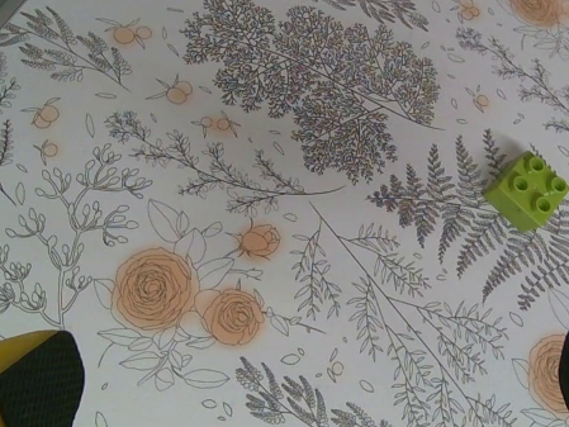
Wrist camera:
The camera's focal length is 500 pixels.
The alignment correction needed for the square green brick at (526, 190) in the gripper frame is 0.12 meters right and 0.05 meters down.
